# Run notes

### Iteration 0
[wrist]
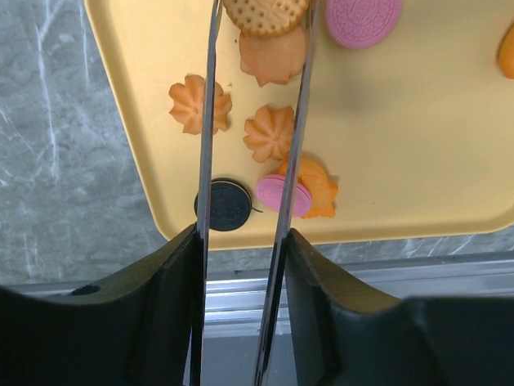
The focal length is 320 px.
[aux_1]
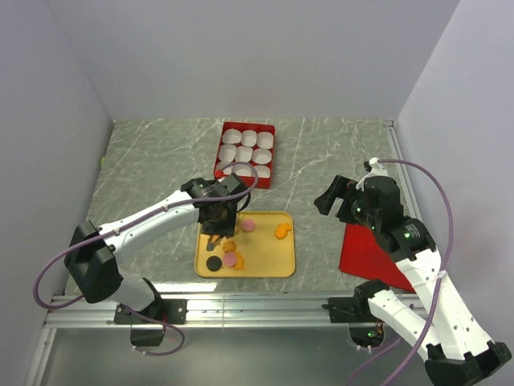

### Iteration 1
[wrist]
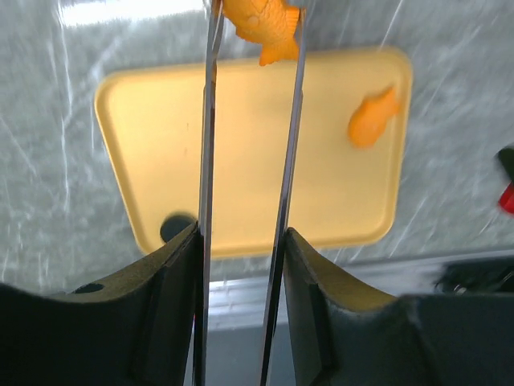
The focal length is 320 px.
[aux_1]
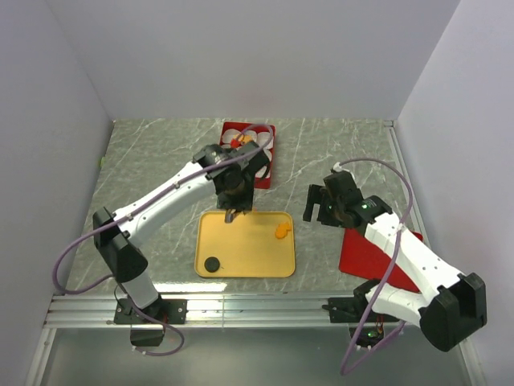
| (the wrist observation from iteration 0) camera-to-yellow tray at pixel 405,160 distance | 24 cm |
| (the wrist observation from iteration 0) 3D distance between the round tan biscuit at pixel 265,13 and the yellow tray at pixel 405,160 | 15 cm |
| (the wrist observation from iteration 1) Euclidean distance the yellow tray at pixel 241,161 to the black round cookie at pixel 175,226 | 11 cm |
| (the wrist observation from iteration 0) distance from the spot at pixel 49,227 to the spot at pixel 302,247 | 27 cm |
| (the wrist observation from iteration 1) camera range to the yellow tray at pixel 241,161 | 34 cm |
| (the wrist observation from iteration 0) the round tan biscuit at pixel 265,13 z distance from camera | 18 cm |
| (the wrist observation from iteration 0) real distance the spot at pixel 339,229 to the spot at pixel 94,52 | 23 cm |
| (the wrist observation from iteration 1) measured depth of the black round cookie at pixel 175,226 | 36 cm |
